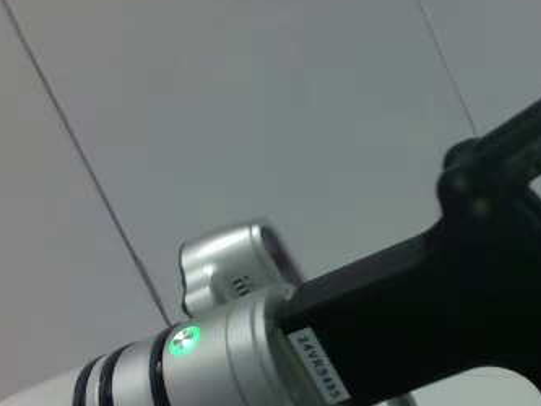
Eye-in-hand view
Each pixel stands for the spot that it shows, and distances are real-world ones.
Q: distance between the point at [142, 390] and the point at [135, 403]? -> 0.6 cm
So how far is the point at [91, 270] from the point at [400, 286]? -> 51.7 cm
Give me the depth of the point at [458, 205]. -> 35.5 cm
